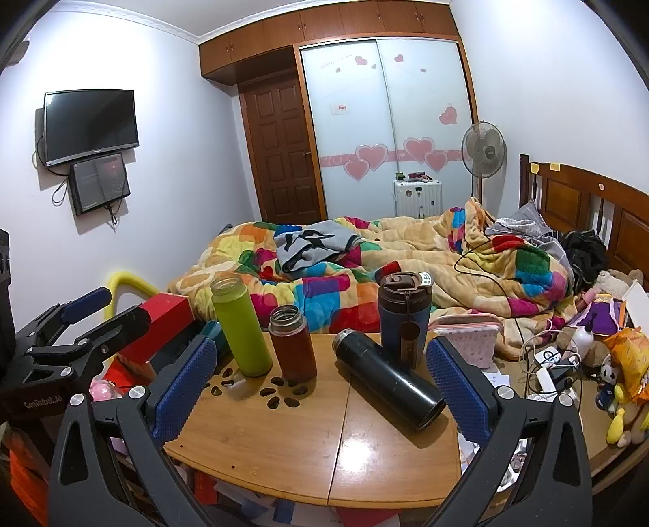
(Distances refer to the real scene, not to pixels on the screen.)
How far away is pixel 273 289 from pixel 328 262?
23.0 centimetres

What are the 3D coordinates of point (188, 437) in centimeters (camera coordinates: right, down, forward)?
(-20.5, 26.3, 28.8)

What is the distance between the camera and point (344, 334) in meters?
0.40

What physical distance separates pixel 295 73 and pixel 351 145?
1.27m

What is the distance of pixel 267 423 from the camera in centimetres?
31.9

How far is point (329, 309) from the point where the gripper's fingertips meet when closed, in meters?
0.56

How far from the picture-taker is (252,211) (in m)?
3.06

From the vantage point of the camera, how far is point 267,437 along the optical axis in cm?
29.6

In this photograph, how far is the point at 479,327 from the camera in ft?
1.61

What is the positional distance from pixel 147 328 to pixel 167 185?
1938 mm

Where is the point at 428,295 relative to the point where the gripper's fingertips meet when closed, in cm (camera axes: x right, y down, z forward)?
(15.4, 0.0, 20.0)

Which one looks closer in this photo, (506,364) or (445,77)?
(506,364)

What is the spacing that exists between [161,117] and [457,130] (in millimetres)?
2501

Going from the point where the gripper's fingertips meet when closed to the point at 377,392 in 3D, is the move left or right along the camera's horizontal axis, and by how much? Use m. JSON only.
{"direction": "right", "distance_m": 0.082}

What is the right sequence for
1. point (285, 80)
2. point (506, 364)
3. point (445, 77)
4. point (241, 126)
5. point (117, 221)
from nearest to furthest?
point (506, 364)
point (117, 221)
point (445, 77)
point (285, 80)
point (241, 126)

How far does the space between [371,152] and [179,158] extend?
166.2cm

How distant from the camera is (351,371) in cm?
37.7

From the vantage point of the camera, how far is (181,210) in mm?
1778

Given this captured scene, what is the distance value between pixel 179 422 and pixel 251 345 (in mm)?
329

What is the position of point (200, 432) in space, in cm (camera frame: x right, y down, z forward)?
(-18.6, 25.5, 29.8)

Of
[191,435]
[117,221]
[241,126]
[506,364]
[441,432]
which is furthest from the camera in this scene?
[241,126]

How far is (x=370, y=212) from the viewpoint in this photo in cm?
227.7

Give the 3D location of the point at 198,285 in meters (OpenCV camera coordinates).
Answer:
(-0.414, 0.054, 0.790)

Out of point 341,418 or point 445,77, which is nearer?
point 341,418

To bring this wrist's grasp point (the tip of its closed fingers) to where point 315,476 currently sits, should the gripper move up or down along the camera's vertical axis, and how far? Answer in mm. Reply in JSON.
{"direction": "down", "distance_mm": 221}

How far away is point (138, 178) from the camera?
4.249ft
